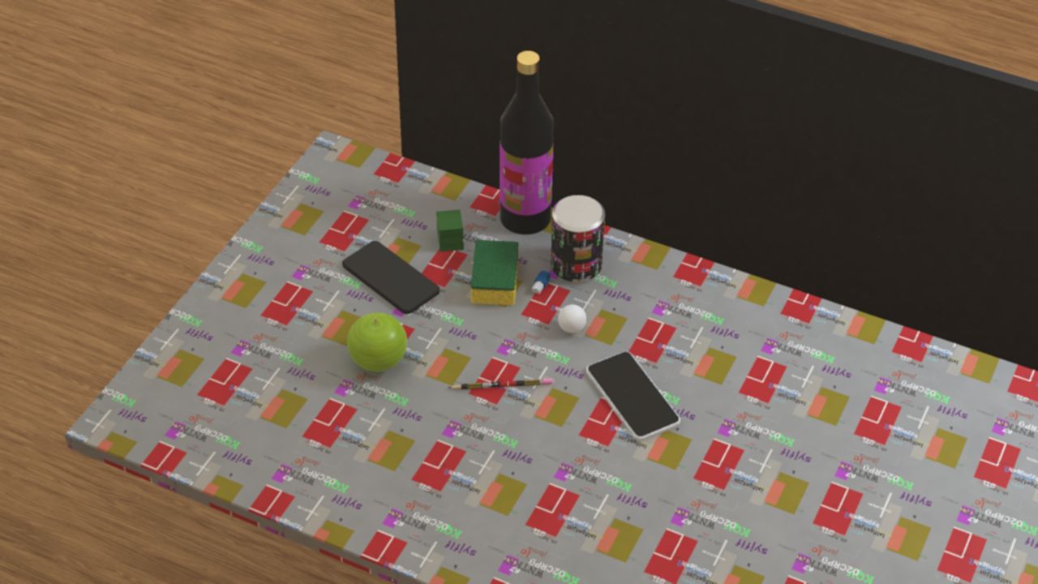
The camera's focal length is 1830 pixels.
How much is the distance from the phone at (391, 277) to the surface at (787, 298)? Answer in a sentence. A straight line from the phone at (391, 277) to the surface at (787, 298) would be 0.57 m long.
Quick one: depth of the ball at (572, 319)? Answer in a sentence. The camera is separated from the ball at (572, 319) by 2.54 m.
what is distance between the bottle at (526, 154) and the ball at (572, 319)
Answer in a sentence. The distance from the bottle at (526, 154) to the ball at (572, 319) is 0.24 m.
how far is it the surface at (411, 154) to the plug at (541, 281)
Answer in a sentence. The segment joining the surface at (411, 154) and the plug at (541, 281) has a length of 0.66 m.
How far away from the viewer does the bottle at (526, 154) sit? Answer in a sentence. Along the camera's viewing axis, the bottle at (526, 154) is 2.59 m out.
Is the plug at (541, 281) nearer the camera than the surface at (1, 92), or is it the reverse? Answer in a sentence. In the comparison between the plug at (541, 281) and the surface at (1, 92), the closer to the camera is the plug at (541, 281).
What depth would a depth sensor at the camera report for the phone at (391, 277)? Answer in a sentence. From the lens, the phone at (391, 277) is about 2.62 m away.
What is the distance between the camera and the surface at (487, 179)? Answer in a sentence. Relative to the camera, the surface at (487, 179) sits at a depth of 3.15 m.
